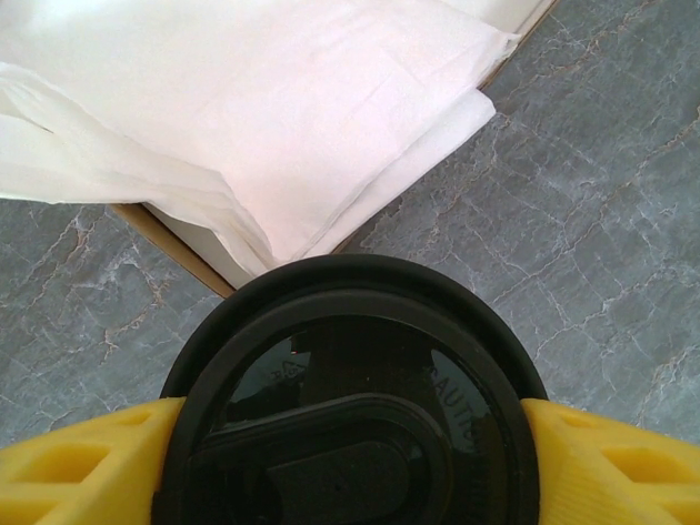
I want to know how far the lidded coffee cup near column 351, row 330 is from the camera.
=> It's about 8.4 centimetres away.
How far off is the surface at column 598, row 182 from whoever took this picture?
=> 20.9 centimetres from the camera.
What's the z-distance of the surface at column 116, row 440 from the camera?
=> The depth is 7.3 centimetres.
Tell me the distance from the camera to the surface at column 433, row 356.
=> Estimated at 8.3 centimetres.
How far does the surface at column 279, row 59 lie from the point of view of this shot?
=> About 17.8 centimetres from the camera.
How far into the scene is the surface at column 159, row 281, counting from the camera?
=> It's roughly 20.8 centimetres from the lens.
distance from camera to the surface at column 645, row 276?
=> I'd say 20.4 centimetres.
does the surface at column 436, row 492 sit further than 4 centimetres away from the lens
True or false?
=> true
